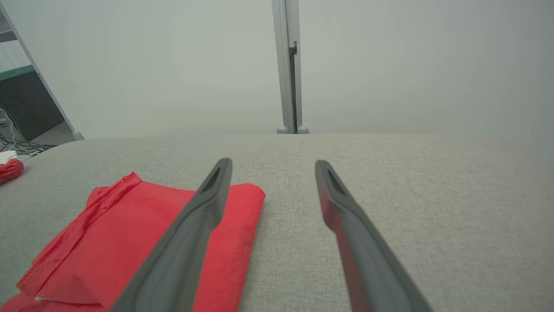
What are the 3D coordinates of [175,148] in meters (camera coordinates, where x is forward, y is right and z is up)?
(0.416, -0.197, 0.010)

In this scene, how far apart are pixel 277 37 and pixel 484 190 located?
55.3 centimetres

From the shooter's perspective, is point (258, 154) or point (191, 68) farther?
point (191, 68)

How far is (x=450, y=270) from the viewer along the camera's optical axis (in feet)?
0.565

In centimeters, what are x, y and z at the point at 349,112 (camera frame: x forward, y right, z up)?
(65.0, 23.2, 12.6)

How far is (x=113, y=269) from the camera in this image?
17.2 centimetres

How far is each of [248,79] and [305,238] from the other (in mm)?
558

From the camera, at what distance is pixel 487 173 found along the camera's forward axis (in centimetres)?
26.7

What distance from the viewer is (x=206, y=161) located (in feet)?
1.153

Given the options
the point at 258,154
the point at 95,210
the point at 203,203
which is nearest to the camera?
the point at 203,203

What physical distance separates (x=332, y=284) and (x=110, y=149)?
0.509 meters

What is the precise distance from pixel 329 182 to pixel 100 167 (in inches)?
17.59

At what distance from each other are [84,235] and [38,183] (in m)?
0.290

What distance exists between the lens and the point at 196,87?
0.706 metres

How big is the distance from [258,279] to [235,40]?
611 millimetres

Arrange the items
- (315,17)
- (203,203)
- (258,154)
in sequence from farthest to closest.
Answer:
(315,17) → (258,154) → (203,203)

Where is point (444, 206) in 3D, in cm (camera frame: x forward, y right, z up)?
(22.8, 19.0, -5.9)

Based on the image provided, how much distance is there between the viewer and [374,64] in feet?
1.852

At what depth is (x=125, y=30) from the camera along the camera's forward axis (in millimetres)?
646

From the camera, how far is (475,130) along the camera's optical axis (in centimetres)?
59.5

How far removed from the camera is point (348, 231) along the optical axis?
0.070 metres

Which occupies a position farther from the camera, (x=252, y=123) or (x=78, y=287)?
(x=252, y=123)
